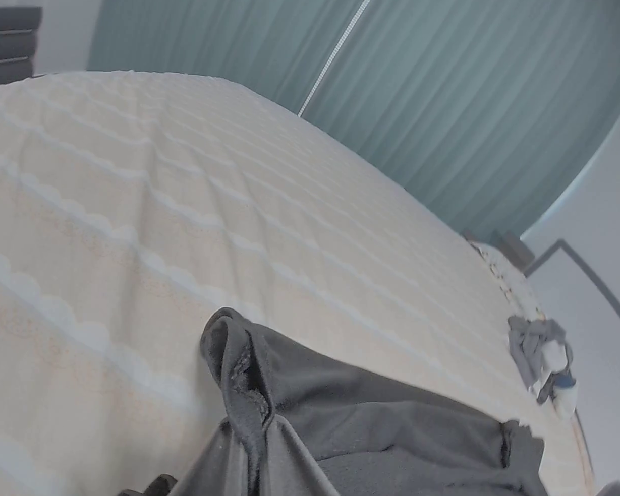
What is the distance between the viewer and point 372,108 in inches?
57.76

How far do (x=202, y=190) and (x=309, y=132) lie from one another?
81.0 cm

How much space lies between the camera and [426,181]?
64.55 inches

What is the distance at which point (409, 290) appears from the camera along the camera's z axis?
0.405 m

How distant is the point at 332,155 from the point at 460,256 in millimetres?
598

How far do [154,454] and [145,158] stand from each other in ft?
0.932

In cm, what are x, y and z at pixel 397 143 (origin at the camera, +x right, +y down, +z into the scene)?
(53.5, -62.6, 155.1)

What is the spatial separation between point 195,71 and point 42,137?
1638mm

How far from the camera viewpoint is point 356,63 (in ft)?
4.416

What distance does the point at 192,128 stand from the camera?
0.392m

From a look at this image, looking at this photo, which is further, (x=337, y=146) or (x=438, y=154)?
(x=438, y=154)

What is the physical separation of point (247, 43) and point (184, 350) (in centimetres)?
175.6

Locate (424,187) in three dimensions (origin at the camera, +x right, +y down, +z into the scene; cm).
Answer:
(73.7, -39.4, 166.0)

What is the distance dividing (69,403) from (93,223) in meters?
0.133

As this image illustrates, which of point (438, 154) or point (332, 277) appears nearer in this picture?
point (332, 277)

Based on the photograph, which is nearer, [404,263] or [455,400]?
[455,400]

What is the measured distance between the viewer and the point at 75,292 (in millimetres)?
113

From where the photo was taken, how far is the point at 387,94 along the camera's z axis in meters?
1.416

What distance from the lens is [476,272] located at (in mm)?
958

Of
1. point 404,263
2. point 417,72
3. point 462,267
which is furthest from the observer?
point 417,72

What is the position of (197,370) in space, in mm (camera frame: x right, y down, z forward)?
(-65, 72, 133)

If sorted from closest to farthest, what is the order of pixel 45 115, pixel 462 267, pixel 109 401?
pixel 109 401
pixel 45 115
pixel 462 267

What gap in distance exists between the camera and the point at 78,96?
0.279 metres
